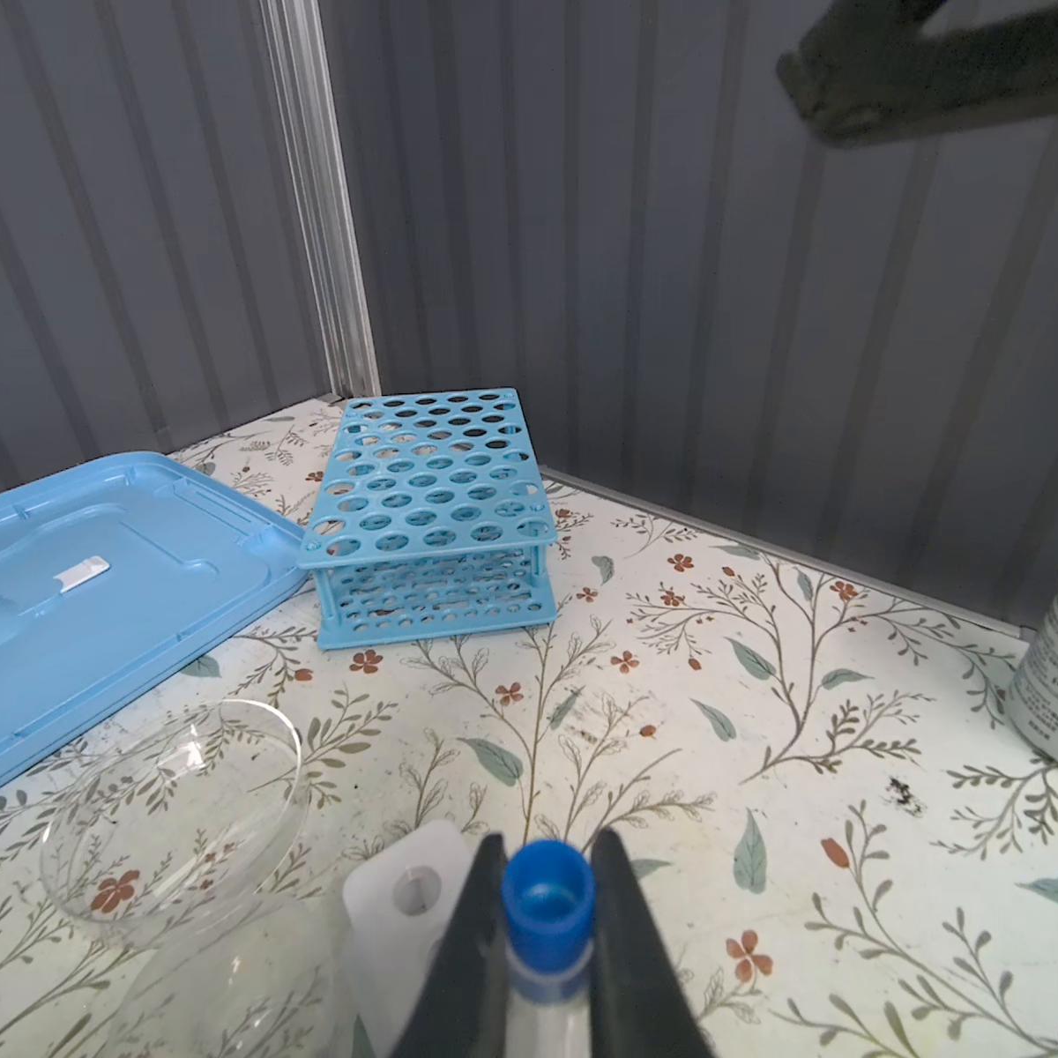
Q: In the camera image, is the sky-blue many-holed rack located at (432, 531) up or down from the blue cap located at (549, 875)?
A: Up
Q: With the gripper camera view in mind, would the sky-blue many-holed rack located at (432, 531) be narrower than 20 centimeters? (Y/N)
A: Y
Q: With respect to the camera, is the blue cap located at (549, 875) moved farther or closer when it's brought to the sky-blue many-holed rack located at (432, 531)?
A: Farther
